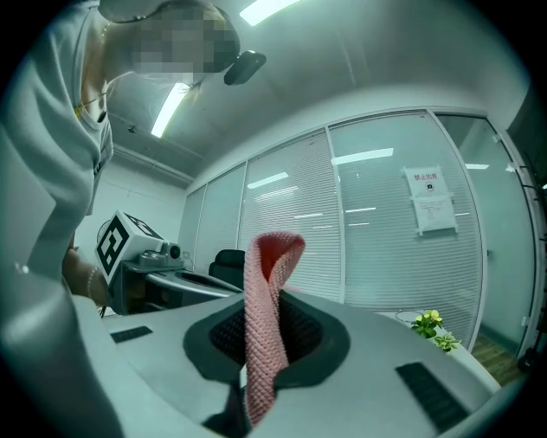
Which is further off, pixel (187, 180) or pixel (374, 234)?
pixel (187, 180)
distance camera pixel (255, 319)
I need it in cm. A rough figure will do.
6
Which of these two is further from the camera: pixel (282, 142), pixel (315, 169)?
pixel (282, 142)
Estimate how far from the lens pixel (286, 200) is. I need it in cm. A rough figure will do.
117
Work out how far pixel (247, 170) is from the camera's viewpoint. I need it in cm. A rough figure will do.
158
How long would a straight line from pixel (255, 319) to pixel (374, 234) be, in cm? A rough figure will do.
95
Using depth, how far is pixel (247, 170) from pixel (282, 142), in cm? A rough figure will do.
55
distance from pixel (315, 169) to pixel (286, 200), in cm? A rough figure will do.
38
